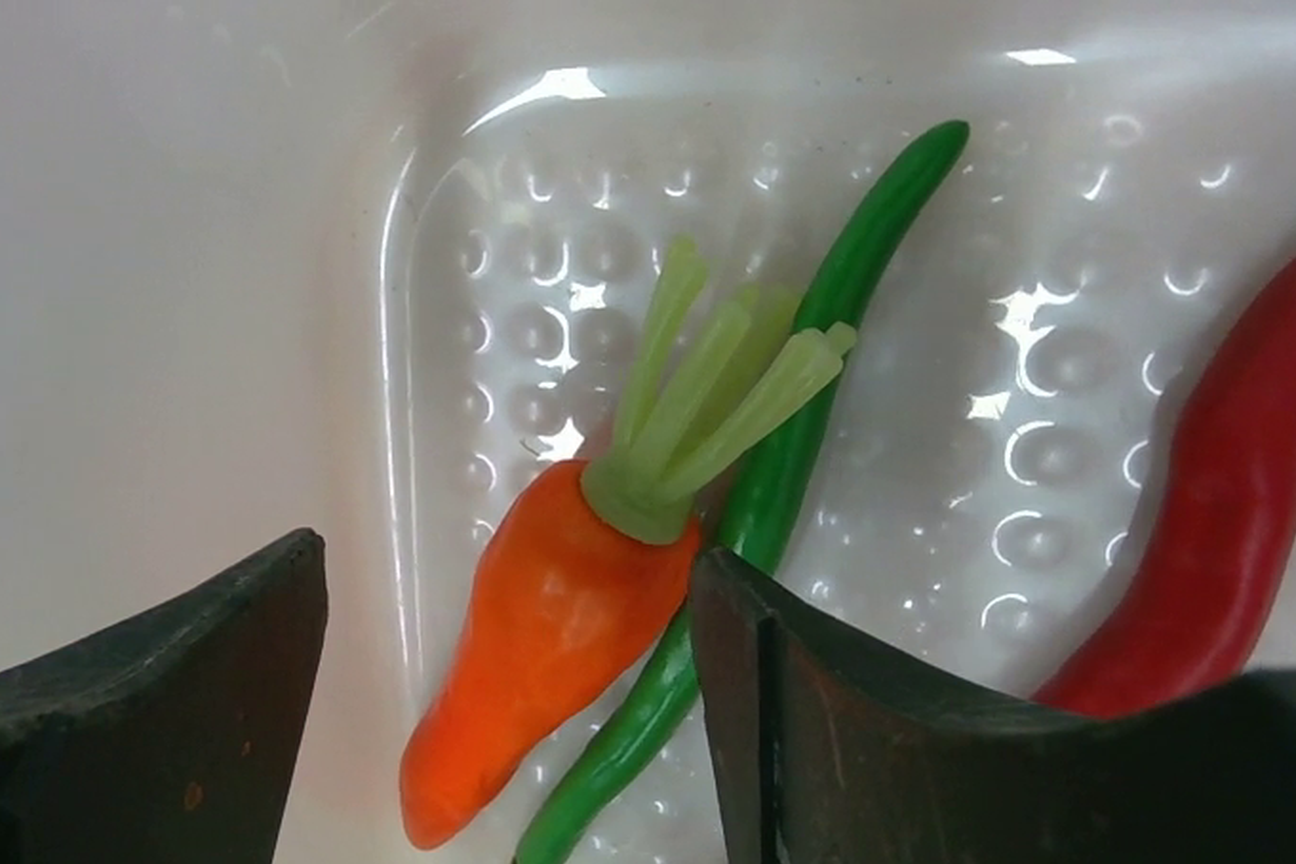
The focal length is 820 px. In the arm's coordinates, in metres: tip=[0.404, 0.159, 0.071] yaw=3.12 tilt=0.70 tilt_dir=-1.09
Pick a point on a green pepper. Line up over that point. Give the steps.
Green pepper: at (775, 476)
Going straight down, the gripper lands at: (540, 520)
Offset right in the image ≈ 0.043 m
Offset up in the image ≈ 0.008 m
Image right, in the arm's axes = (cos(yaw), sin(yaw)) = (cos(3.12), sin(3.12)) = (-1.000, 0.022)
Image up, in the arm's axes = (-sin(yaw), cos(yaw)) = (-0.022, -1.000)
Move = offset right · image right + offset up · image up = 0.043 · (-1.000, 0.022) + 0.008 · (-0.022, -1.000) = (-0.043, -0.007) m
New position = tip + move = (0.404, 0.159) + (-0.043, -0.007) = (0.361, 0.152) m
Length of the move = √((-0.043)² + (-0.007)²) = 0.044 m
Lined up before moving (within 0.02 m)? 0.044 ≥ 0.02, so no
